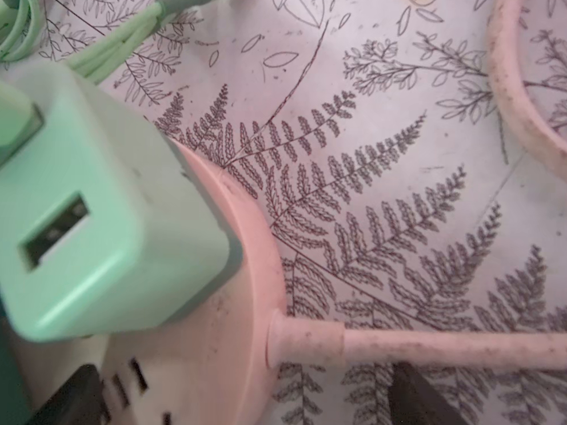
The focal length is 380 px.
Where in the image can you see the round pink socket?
(261,266)

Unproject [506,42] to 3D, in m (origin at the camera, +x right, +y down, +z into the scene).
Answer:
(0.060, -0.044, 0.108)

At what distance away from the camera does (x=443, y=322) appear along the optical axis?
111 mm

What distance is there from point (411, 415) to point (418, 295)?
1.23 inches

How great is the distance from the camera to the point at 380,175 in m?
0.119

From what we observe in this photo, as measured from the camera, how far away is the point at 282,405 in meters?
0.118

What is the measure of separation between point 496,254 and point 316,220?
1.89 inches

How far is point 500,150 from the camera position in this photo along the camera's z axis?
112mm

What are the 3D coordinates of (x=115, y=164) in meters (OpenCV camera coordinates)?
(-0.029, -0.008, 0.064)

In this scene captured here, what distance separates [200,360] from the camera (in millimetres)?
91

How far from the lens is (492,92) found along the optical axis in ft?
0.373

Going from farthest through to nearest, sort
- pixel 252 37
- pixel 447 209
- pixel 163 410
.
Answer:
1. pixel 252 37
2. pixel 447 209
3. pixel 163 410

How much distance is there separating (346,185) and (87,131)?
0.256 feet

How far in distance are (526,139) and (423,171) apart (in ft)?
0.085

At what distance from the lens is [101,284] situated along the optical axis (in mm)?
61

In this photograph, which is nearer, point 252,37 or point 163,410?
point 163,410

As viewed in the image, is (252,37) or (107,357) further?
(252,37)

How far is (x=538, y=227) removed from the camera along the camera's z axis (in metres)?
0.108
